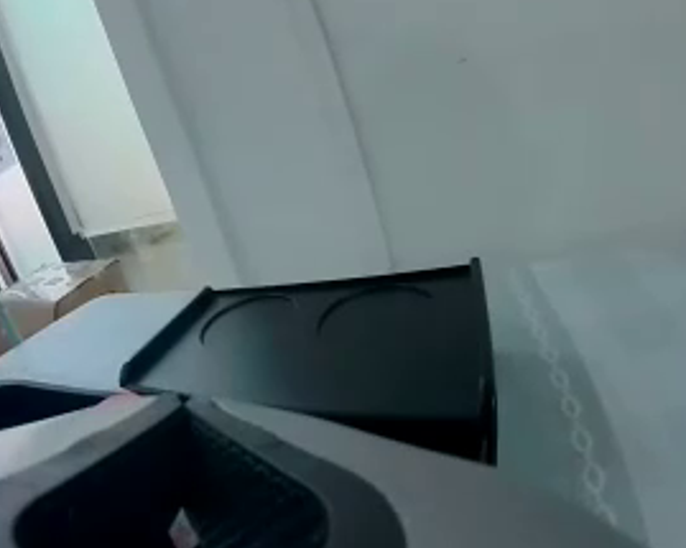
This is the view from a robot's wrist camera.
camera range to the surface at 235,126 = 58.5 centimeters
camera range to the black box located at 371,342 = 25.7 centimeters
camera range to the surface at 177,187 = 65.1 centimeters
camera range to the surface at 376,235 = 62.6 centimeters
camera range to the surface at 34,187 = 115.5 centimeters
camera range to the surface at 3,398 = 13.9 centimeters
